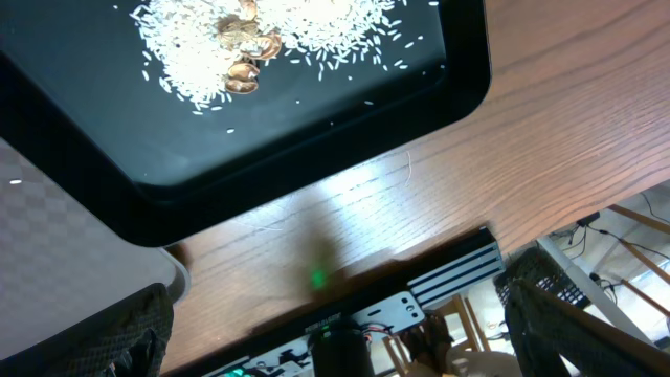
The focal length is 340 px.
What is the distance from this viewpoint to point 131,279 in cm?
31.4

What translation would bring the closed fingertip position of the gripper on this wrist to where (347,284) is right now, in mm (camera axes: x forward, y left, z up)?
(285, -17, -74)

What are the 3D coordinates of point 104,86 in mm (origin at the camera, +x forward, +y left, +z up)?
(213, 144, 64)

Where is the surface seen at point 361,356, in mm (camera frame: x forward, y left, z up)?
(340, -30, -171)

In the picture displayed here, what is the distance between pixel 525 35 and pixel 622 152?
18.9 centimetres

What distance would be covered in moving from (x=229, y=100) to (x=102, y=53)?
7.7cm

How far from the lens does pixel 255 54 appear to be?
0.214 metres

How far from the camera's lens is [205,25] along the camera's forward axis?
0.649 feet

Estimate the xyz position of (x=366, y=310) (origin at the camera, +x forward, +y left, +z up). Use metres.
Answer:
(0.360, -0.037, -0.131)

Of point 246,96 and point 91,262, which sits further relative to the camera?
point 91,262

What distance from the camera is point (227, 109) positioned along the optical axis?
235mm

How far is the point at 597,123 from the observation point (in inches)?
11.95

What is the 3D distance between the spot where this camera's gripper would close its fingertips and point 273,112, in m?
0.176

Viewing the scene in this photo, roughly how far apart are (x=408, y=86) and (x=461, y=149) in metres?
0.083

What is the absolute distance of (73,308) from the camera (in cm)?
32.5

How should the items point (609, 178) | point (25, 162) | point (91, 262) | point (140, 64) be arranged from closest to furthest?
point (140, 64) → point (25, 162) → point (91, 262) → point (609, 178)

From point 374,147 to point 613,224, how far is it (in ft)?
6.495

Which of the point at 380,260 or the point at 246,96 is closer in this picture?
the point at 246,96

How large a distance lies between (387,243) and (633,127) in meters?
0.255

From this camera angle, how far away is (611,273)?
1.927 m

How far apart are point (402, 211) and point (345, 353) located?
0.520ft

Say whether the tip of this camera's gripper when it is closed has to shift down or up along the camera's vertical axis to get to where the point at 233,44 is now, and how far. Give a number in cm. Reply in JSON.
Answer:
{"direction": "up", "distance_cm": 12.2}

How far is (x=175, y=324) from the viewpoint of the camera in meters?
0.368

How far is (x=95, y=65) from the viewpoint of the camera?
0.205 meters

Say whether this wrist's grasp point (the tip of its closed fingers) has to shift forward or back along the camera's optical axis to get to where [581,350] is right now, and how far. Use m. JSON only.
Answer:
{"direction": "back", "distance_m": 0.031}

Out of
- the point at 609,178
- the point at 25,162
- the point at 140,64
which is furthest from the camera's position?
the point at 609,178

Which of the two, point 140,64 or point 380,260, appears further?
point 380,260
